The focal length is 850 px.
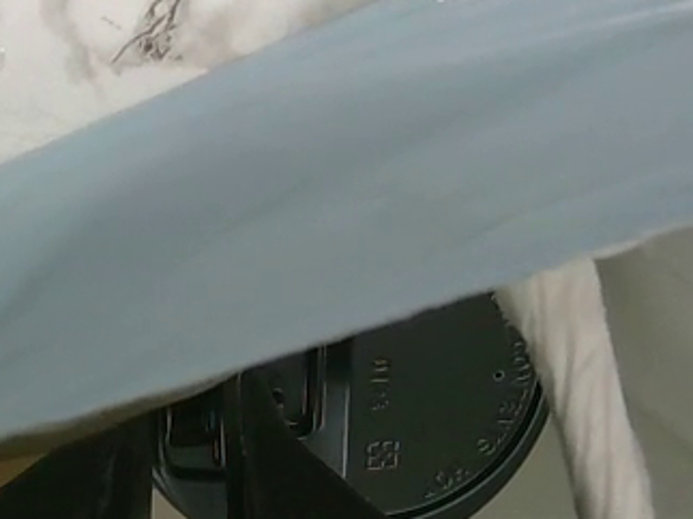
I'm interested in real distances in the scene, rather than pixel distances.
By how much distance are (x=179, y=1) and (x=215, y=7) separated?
0.013 m

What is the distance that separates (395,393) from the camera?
15.9 centimetres

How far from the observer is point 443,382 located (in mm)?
162

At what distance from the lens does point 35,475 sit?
9.0cm

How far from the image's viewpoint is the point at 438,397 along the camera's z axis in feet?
0.534

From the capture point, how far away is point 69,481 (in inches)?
3.50

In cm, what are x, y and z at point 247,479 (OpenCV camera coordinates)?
(-1.1, 2.4, 9.2)

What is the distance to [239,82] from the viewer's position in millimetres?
283

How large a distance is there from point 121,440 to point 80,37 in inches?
8.23

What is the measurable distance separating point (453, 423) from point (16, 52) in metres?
0.197

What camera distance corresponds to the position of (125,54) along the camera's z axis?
0.924 ft

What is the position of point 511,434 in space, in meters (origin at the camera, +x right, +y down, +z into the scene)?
(0.032, 0.034, 0.169)

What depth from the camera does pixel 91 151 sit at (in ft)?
0.910

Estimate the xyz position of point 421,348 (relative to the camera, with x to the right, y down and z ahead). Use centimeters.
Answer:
(1.3, 1.6, 15.8)

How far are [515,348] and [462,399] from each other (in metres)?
0.014

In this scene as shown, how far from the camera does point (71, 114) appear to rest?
0.284 m
